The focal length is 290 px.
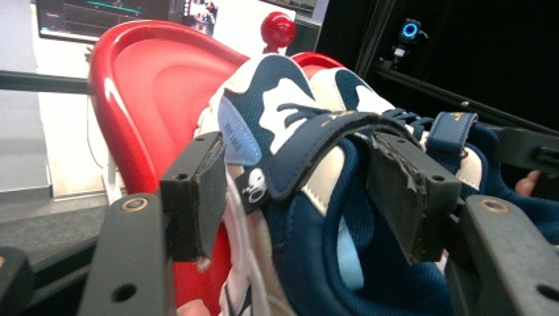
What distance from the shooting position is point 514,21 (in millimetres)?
1045

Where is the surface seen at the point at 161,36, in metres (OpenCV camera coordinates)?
(-0.090, -0.093, 0.218)

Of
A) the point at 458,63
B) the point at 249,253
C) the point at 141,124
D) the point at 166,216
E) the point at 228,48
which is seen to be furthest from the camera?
the point at 458,63

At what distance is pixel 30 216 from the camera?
1.306 m

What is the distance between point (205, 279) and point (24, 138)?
1547 mm

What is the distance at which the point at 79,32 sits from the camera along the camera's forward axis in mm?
1202

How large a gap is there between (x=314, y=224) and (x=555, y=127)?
126.0 cm

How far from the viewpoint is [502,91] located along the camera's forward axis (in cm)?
107.3

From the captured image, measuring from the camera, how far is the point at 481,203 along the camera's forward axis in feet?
0.224

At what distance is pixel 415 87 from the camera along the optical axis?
1235 millimetres

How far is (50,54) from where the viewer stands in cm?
117.1

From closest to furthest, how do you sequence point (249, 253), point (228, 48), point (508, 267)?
point (508, 267)
point (249, 253)
point (228, 48)

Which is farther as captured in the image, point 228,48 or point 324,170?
point 228,48

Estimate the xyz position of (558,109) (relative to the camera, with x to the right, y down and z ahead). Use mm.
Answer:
(944, -160, 956)

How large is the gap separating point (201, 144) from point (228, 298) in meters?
0.083

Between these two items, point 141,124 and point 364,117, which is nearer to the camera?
point 364,117

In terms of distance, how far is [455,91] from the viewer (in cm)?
120.8

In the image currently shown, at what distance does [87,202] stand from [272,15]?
5.341 feet

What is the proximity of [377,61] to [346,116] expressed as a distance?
1.389 metres

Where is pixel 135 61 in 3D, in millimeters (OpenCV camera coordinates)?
(-98, -66, 194)

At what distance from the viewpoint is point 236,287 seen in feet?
0.439

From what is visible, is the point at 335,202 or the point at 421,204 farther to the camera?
the point at 335,202
